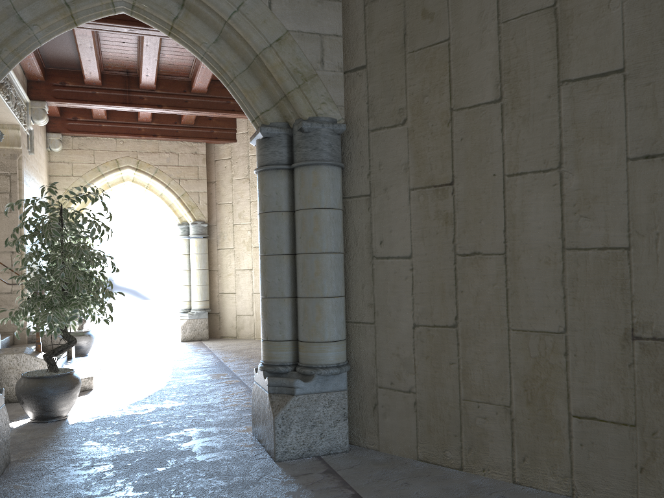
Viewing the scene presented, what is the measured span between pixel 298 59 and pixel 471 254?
1.35 meters

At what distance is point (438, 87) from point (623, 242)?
3.69 ft

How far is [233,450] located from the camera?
10.2ft

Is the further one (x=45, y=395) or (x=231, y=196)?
(x=231, y=196)

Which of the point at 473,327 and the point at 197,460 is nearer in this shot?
the point at 473,327

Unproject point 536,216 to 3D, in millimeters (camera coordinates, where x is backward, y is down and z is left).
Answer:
(-2441, -253, -870)

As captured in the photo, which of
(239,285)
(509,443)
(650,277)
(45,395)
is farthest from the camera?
(239,285)

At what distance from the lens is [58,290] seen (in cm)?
376

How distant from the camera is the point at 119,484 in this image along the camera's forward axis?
2.65 metres

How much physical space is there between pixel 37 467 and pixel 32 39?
2114 mm

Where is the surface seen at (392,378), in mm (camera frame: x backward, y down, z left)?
(-2968, 530, -313)

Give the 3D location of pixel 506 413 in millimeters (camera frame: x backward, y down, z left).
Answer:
(-2550, 611, -773)

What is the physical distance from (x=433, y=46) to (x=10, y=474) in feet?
9.62

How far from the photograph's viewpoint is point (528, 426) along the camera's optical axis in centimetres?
248

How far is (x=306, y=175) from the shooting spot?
3.00m

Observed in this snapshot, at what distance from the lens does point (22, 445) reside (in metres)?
3.32

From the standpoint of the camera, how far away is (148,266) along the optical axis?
396 inches

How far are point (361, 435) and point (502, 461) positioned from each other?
814 millimetres

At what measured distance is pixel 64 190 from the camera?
25.9 ft

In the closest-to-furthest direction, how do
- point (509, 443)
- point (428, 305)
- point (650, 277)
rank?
point (650, 277) → point (509, 443) → point (428, 305)

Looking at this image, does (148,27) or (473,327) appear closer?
(473,327)

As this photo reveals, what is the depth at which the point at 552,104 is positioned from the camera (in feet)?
7.83

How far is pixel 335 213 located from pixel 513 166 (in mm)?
940
